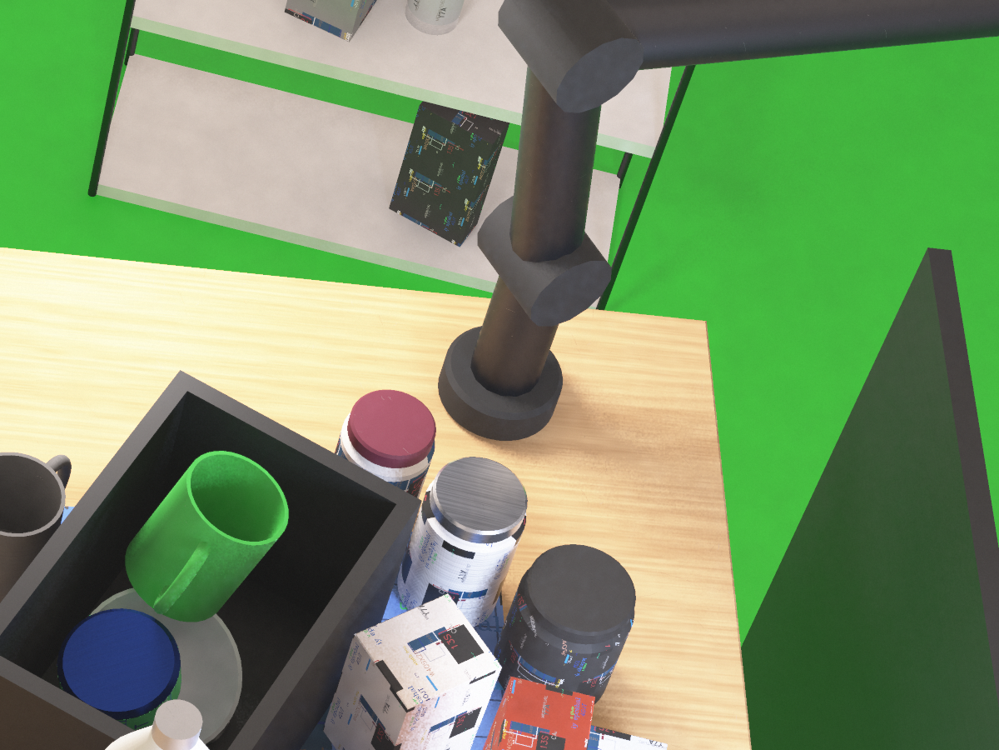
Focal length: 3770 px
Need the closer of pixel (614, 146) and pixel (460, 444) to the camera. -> pixel (460, 444)
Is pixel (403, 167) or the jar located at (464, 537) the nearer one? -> the jar located at (464, 537)
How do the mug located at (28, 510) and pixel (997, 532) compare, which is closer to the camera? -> the mug located at (28, 510)
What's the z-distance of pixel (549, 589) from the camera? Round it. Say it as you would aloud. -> two hundred seventy-four centimetres
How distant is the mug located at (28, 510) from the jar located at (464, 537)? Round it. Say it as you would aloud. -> thirty-two centimetres
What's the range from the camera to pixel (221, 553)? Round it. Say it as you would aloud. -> two hundred sixty-one centimetres
